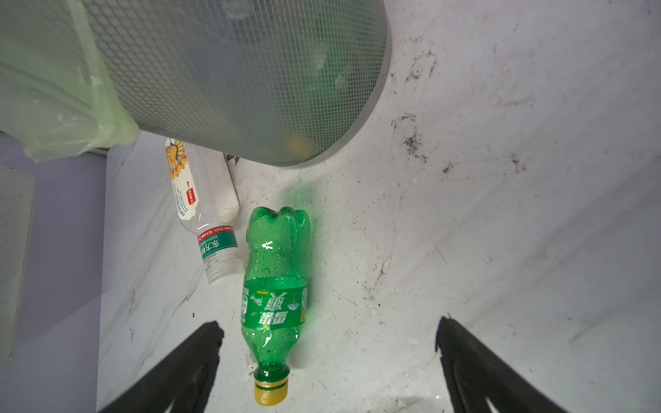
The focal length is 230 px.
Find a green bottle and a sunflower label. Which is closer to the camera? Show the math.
Green bottle: pixel (274, 303), depth ≈ 19.7 cm
Sunflower label: pixel (184, 190), depth ≈ 28.0 cm
Compare the depths: 19.7 < 28.0
Closer: green bottle
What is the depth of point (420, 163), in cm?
20.1
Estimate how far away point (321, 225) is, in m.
0.25
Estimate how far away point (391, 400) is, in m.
0.19
